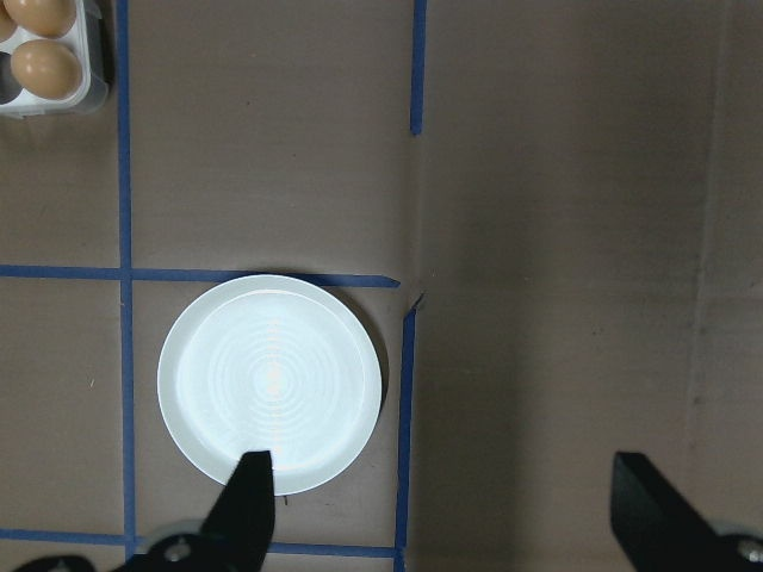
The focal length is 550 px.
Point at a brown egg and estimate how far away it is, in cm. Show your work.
Pixel: (43, 64)
Edges: (27, 88), (67, 48)
Apparent size = sqrt((67 - 27)^2 + (88 - 48)^2) = 57 px
Physical size ≈ 4.1 cm
Distance from the camera = focal length * physical size / apparent size = 550 * 4.1 / 57 = 39.6 cm
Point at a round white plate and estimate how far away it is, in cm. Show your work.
Pixel: (268, 364)
Edges: (159, 360), (379, 405)
Apparent size = sqrt((379 - 159)^2 + (405 - 360)^2) = 225 px
Physical size ≈ 18.1 cm
Distance from the camera = focal length * physical size / apparent size = 550 * 18.1 / 225 = 44.2 cm
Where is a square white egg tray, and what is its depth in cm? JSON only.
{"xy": [84, 38], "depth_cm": 41.2}
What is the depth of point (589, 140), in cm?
43.5
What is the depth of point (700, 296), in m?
0.444
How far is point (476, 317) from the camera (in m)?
0.452
